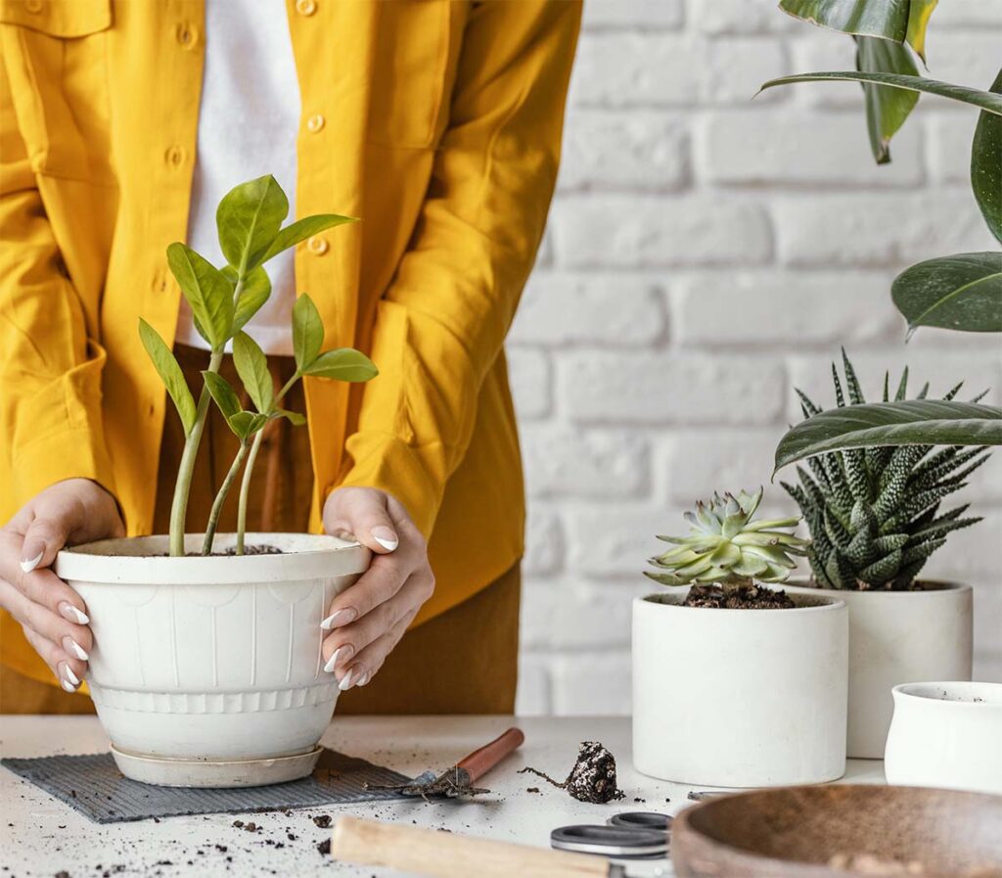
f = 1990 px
Determine the physical width of the zz plant at (226, 326).
1. 15 cm
2. 29 cm
Answer: 1
What's the real length of the zz plant at (226, 326), longest dimension?
1. 25 cm
2. 17 cm
3. 11 cm
Answer: 1
Find the distance between the pot saucer and the camera.
1. 74 cm
2. 132 cm
Answer: 2
